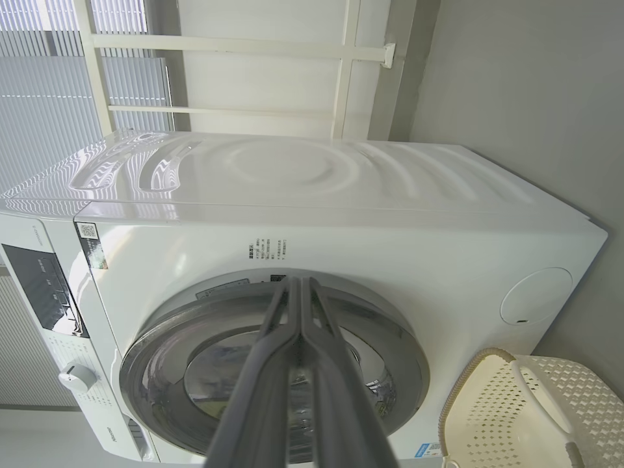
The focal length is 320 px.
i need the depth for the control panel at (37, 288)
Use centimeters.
38.1
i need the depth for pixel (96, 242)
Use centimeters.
34.9
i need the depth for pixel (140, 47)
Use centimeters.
88.4
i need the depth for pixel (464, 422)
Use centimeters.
57.1
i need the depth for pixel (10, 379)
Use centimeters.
158.2
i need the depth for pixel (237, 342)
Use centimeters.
43.2
